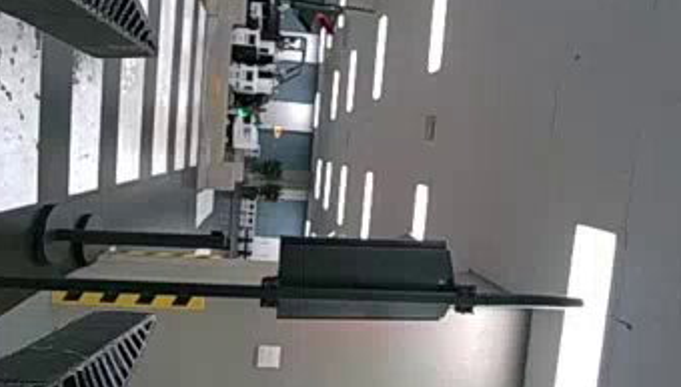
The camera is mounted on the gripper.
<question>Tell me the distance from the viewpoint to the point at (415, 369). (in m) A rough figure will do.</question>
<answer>2.8 m</answer>
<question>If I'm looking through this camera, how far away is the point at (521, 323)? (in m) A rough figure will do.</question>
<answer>2.9 m</answer>
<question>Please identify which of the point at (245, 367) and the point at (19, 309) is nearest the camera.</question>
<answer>The point at (19, 309)</answer>
